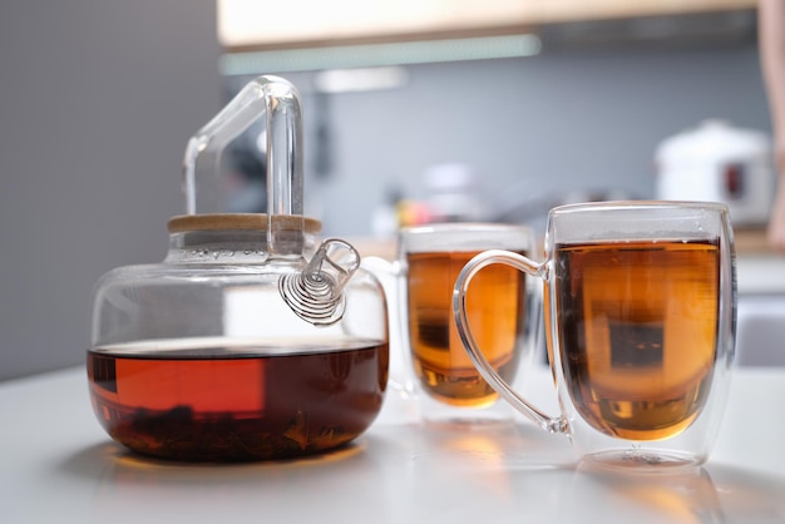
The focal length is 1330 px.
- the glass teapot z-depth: 663 millimetres.
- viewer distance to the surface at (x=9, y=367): 941 millimetres.
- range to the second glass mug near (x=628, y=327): 613 millimetres.
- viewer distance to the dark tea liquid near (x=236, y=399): 606 millimetres.
